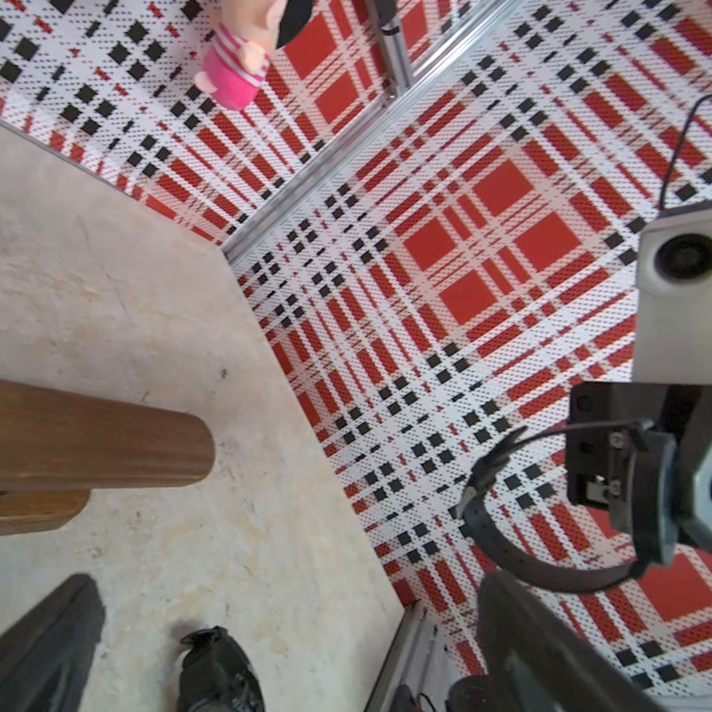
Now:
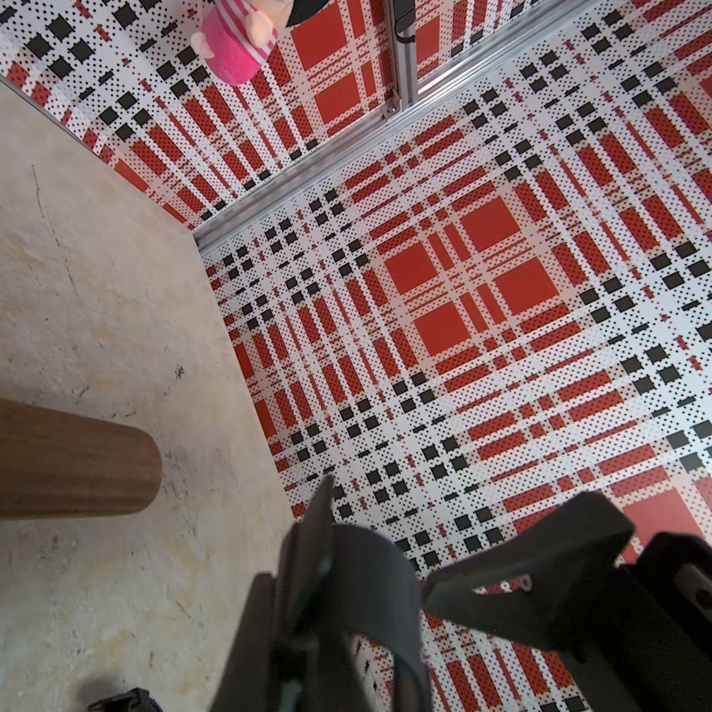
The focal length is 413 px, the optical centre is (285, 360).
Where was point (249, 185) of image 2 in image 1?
[266, 195]
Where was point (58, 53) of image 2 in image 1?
[87, 115]
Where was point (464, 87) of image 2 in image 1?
[459, 59]
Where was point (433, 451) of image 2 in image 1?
[473, 417]
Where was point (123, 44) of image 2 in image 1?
[139, 95]
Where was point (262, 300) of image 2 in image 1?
[292, 300]
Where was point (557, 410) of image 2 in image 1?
[595, 358]
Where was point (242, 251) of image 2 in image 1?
[268, 257]
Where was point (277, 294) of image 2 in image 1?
[306, 291]
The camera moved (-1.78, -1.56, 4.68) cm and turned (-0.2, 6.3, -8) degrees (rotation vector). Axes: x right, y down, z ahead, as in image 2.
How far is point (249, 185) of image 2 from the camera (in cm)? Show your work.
Same point in image 1: (266, 195)
Lens distortion: small, but non-square pixels can throw off triangulation
Estimated depth ≈ 79.5 cm
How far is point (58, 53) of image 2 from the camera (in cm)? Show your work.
Same point in image 1: (87, 115)
Lens distortion: small, but non-square pixels can throw off triangulation
Estimated depth ≈ 49.4 cm
